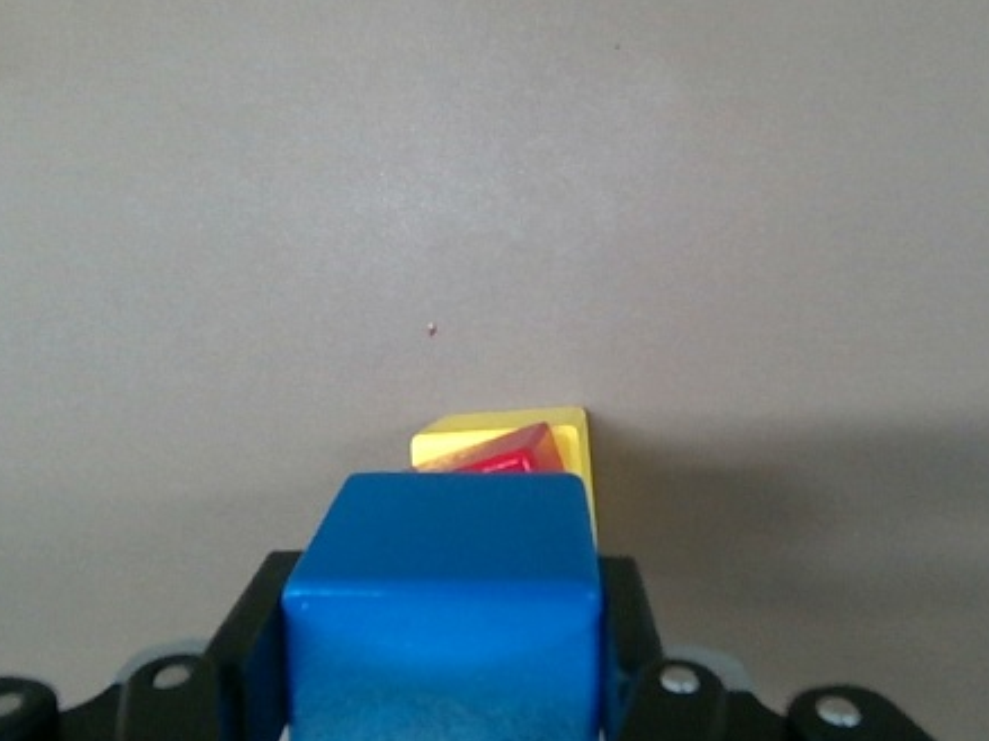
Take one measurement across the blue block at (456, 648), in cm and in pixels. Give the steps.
True span ≈ 4.6 cm
Endpoints: (287, 648), (600, 648)
Apparent span = 600 - 287 = 313 px
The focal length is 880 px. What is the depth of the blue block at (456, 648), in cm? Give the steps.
Distance from the camera = focal length · true span / apparent span = 880 · 4.6 / 313 = 12.9 cm
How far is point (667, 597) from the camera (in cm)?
28.8
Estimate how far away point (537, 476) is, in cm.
16.7
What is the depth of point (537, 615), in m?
0.124
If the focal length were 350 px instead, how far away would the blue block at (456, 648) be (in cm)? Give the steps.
Distance from the camera = focal length · true span / apparent span = 350 · 4.6 / 313 = 5.1 cm
